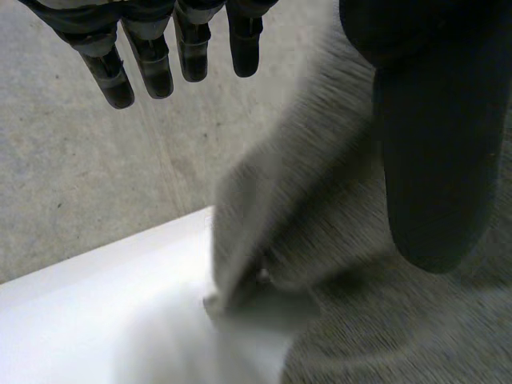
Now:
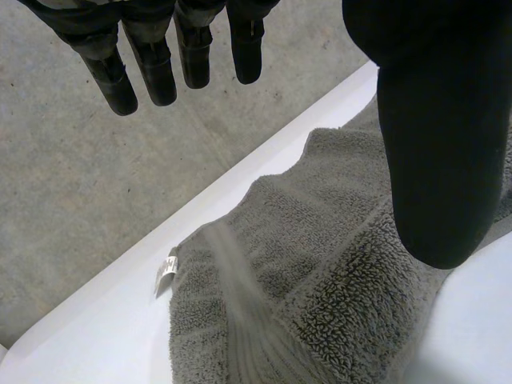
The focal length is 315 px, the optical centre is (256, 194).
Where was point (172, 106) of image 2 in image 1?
[142, 132]
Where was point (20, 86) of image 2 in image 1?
out of view
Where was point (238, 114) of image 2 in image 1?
[211, 162]
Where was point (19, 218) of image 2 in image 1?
out of view
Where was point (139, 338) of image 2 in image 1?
out of view
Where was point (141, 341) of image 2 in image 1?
out of view
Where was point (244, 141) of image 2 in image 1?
[209, 190]
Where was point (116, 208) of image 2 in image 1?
[36, 221]
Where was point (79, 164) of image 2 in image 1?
[11, 160]
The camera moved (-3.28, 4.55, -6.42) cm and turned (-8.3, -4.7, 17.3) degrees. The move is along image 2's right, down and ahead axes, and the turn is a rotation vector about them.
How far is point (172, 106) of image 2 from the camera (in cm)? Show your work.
Match in image 1: (142, 132)
Lens distortion: small
With the camera's turn undone = (142, 132) rotated by (8.3, 4.7, -17.3) degrees = (147, 120)
Shift in x = 147 - 172 = -25 px
Pixels from centre = 147 - 256 = -109 px
Depth = (focal length * move right - pixels from centre * move ahead) / shift = (315 * (-3.28) - (-109) * (-6.42)) / (-25) = (-1033.2 - 699.78) / (-25) = -1732.98 / (-25) = 69.3 cm
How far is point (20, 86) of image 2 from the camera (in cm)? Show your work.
Match in image 1: out of view, so can't triangulate
Depth by eye ≈ 57.4 cm
